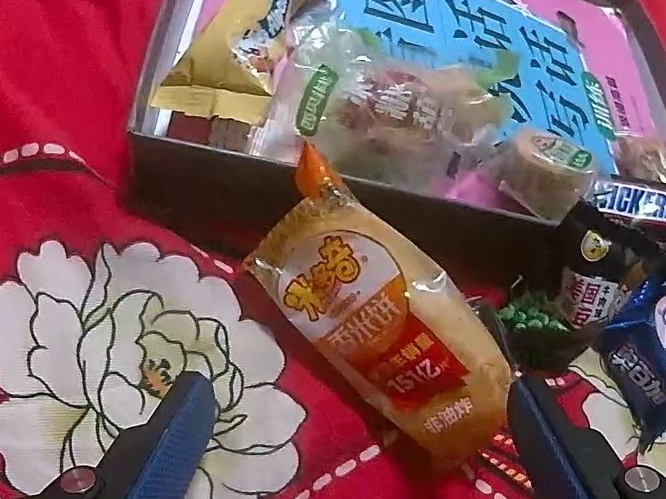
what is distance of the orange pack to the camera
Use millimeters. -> approx. 129mm
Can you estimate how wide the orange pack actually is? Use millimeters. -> approx. 41mm
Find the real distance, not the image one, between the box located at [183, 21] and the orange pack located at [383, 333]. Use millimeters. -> approx. 140mm
